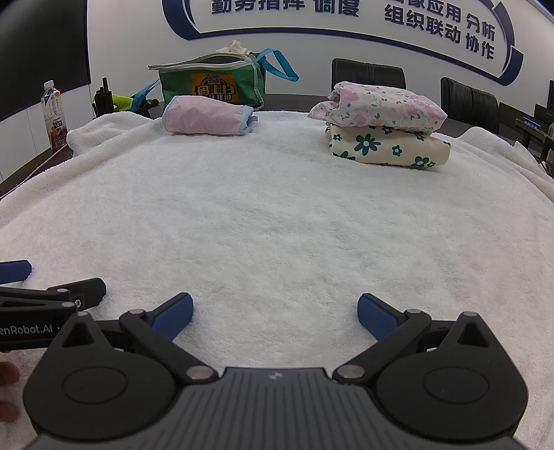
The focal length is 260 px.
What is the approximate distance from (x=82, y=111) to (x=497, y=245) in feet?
9.000

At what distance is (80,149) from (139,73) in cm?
257.6

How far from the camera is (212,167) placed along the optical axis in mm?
309

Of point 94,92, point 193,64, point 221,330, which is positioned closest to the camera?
point 221,330

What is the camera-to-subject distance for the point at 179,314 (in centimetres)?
11.9

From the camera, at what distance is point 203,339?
0.133 metres

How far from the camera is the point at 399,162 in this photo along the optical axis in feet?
1.035

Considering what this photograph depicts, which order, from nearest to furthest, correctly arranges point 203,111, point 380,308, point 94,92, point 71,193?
point 380,308
point 71,193
point 203,111
point 94,92

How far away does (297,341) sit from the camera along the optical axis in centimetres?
13.3

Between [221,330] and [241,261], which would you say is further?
[241,261]

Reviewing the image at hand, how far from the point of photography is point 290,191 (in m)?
0.261

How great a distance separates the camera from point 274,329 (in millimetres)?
139

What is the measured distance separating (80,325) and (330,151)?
340mm

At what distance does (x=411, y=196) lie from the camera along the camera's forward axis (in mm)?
260

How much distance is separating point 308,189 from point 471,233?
17.9 cm

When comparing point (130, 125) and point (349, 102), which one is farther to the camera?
point (130, 125)

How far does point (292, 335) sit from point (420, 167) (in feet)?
1.049

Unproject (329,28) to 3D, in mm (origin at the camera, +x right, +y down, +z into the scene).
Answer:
(482, -1901, 1771)

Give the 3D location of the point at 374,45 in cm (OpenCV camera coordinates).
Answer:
(91.7, -178.8, 181.2)

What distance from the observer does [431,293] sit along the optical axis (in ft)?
0.509

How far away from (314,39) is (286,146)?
7.451 ft

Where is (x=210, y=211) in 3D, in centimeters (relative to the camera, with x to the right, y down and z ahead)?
(-6.0, -2.3, 23.2)
